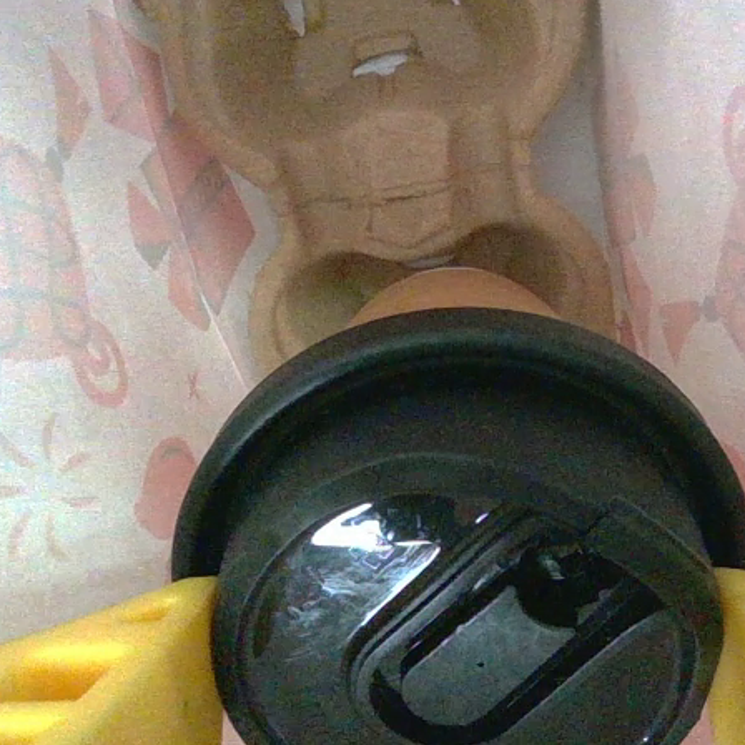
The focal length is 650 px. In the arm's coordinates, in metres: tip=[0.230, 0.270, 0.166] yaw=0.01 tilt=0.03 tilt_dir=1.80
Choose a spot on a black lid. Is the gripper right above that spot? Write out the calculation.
Black lid: pixel (463, 531)
Going straight down, the gripper lands at: (463, 612)
Error right in the image ≈ 0.000 m
Error up in the image ≈ 0.022 m
Image right, in the arm's axes = (cos(yaw), sin(yaw)) = (cos(0.01), sin(0.01)) = (1.000, 0.010)
Image up, in the arm's axes = (-sin(yaw), cos(yaw)) = (-0.010, 1.000)
Move = error right · image right + error up · image up = 0.000 · (1.000, 0.010) + 0.022 · (-0.010, 1.000) = (0.000, 0.022) m
Goal = tip + move = (0.230, 0.270) + (0.000, 0.022) = (0.230, 0.292) m
Distance to move = √(0.000² + 0.022²) = 0.022 m
Lined up (within 0.02 m)? 0.022 ≥ 0.02, so no
